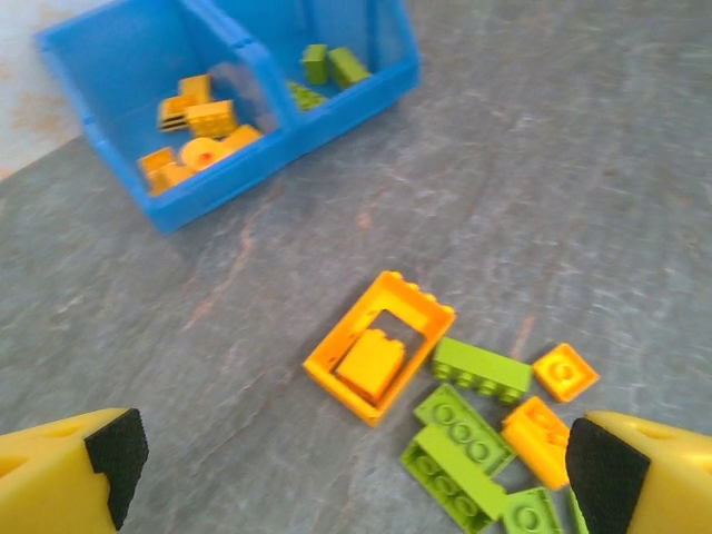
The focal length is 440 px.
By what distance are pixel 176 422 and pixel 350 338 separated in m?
0.148

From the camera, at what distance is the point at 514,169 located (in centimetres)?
42.5

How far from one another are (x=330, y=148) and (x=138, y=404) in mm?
303

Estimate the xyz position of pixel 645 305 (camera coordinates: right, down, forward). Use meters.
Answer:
(0.233, 0.029, 0.343)

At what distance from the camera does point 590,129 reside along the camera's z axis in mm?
443

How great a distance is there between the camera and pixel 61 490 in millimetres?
69

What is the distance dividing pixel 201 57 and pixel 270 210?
0.717 ft

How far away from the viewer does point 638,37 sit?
510 millimetres

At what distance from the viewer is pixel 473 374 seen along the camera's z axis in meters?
0.299

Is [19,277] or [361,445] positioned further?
[19,277]

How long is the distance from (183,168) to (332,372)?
238 mm

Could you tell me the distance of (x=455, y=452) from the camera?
275 mm

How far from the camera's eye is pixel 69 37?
1.447 feet

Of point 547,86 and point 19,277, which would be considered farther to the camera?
point 547,86

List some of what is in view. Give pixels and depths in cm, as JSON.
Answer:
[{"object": "small orange brick", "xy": [372, 366], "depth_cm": 30.7}]

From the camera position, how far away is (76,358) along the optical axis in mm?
369

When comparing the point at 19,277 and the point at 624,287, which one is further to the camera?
the point at 19,277

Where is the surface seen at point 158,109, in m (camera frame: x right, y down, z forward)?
(-0.230, -0.190, 0.521)
